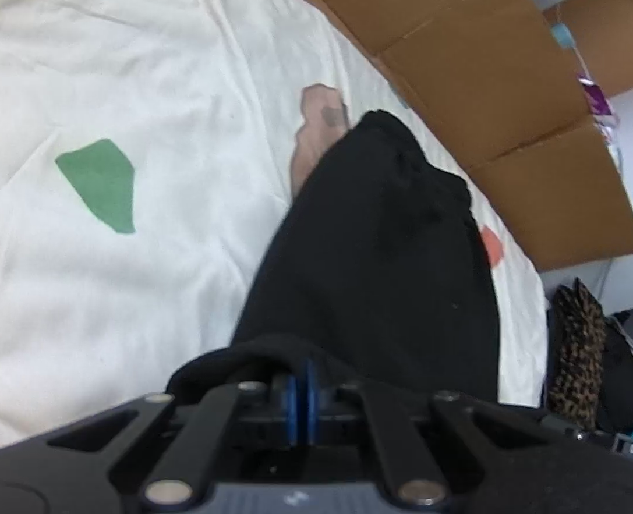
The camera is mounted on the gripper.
> Please estimate how far the point at (74, 265) lies from the point at (529, 204).
a: 57.9 centimetres
b: 41.1 centimetres
a
> So which is further, the point at (533, 96) or the point at (529, 204)?
a: the point at (529, 204)
b: the point at (533, 96)
a
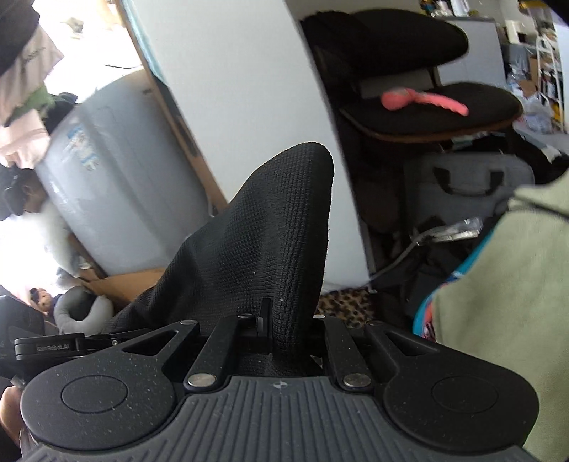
> Please estimate how far the point at (307, 357) lies from the point at (195, 253).
a: 11.5 centimetres
b: 25.3 centimetres
c: 5.3 centimetres
d: 2.4 centimetres
a
> So which is further, the point at (307, 357) or the point at (117, 250)?
a: the point at (307, 357)
b: the point at (117, 250)
b
